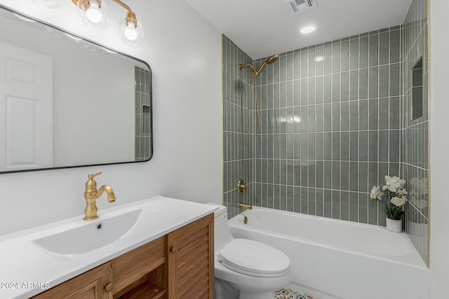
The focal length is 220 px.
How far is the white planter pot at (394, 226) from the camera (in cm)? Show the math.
Edges: (386, 225), (402, 225)
Actual size ≈ 15.2 cm
Size in pixels = 402 − 386 = 16 px
Distance from the camera = focal length × actual size ÷ size in pixels = 220 × 15.2 ÷ 16 = 209.0 cm
